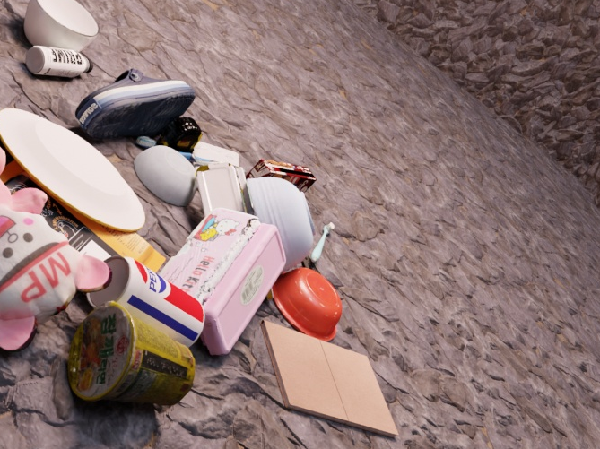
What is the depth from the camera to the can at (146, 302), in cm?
91.7
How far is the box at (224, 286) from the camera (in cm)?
107.0
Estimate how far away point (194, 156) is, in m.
1.282
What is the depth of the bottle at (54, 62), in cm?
124.2
